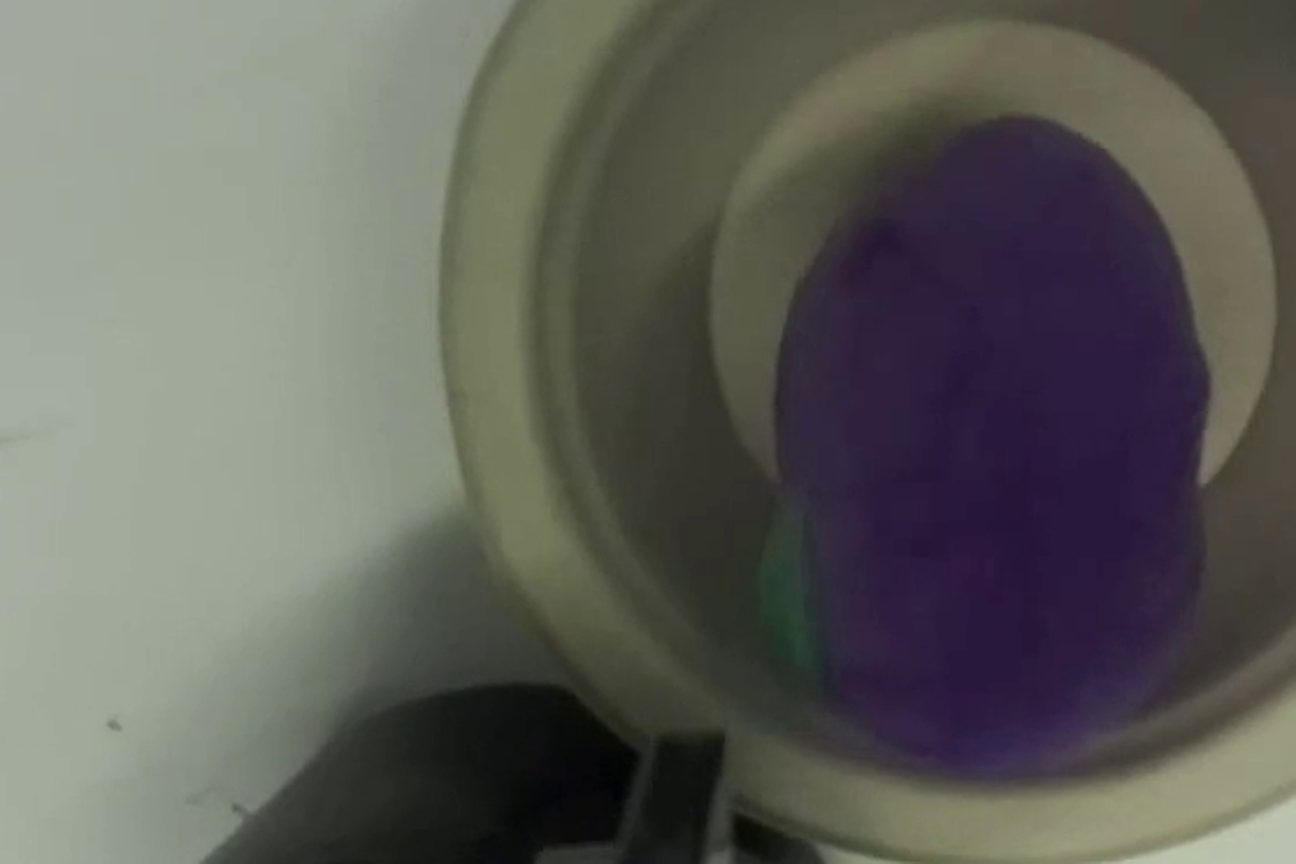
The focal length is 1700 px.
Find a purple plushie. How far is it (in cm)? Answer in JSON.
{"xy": [995, 363], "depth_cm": 19.9}
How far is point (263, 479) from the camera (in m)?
0.279
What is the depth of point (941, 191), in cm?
21.5
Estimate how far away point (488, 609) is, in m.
0.284
